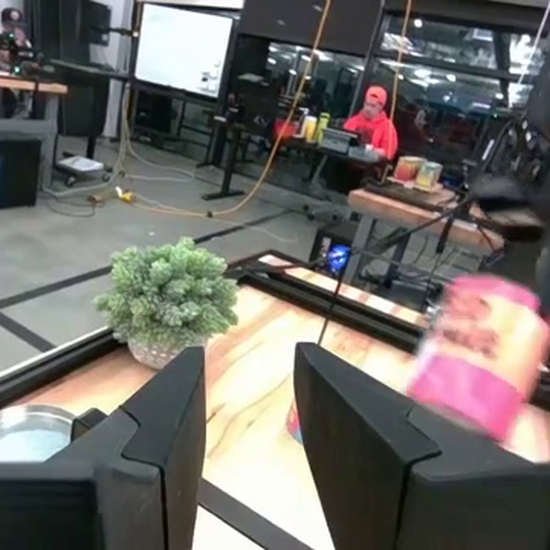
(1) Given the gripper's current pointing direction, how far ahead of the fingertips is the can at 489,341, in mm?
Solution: about 160 mm
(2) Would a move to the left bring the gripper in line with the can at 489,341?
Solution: no
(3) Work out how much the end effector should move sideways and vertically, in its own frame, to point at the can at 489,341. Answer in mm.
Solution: right: 155 mm; down: 75 mm
